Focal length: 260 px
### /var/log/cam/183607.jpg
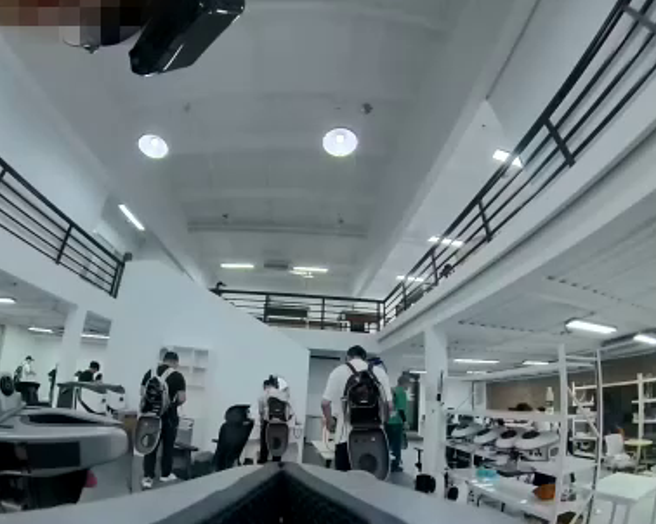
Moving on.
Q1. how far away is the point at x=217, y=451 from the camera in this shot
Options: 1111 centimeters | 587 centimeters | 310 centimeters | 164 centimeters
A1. 164 centimeters

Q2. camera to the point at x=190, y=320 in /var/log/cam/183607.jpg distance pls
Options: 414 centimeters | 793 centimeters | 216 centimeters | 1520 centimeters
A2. 414 centimeters

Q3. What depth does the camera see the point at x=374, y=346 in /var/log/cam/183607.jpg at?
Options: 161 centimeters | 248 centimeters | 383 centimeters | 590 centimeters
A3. 590 centimeters

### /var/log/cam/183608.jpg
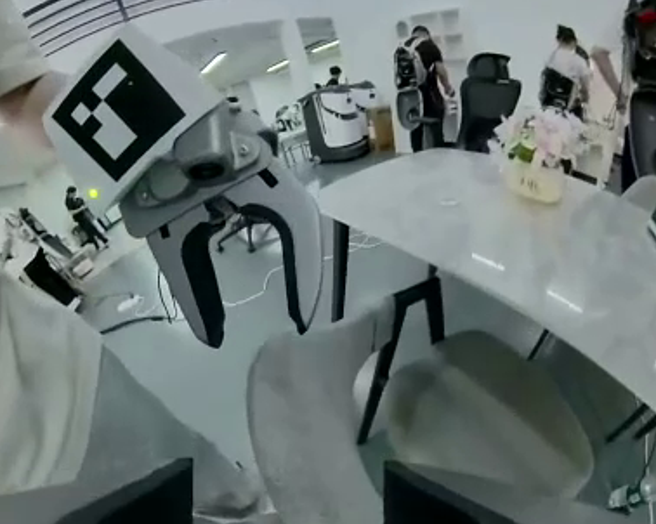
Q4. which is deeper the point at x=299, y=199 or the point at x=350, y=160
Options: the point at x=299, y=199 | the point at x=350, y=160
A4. the point at x=350, y=160

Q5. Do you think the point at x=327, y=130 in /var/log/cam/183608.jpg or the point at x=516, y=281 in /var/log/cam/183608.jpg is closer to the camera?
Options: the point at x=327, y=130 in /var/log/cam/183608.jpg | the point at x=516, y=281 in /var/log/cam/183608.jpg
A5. the point at x=516, y=281 in /var/log/cam/183608.jpg

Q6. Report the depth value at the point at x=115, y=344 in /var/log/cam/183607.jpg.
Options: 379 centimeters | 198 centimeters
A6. 379 centimeters

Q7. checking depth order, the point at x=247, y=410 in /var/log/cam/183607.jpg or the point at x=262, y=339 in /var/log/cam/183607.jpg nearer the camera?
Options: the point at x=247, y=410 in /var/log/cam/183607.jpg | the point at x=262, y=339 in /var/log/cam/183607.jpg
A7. the point at x=247, y=410 in /var/log/cam/183607.jpg

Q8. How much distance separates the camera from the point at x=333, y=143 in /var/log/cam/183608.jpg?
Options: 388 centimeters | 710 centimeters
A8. 388 centimeters

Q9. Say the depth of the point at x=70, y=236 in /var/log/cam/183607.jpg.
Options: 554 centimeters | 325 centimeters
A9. 325 centimeters

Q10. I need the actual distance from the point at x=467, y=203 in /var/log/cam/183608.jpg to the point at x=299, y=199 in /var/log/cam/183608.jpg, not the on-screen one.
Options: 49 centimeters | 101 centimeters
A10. 49 centimeters

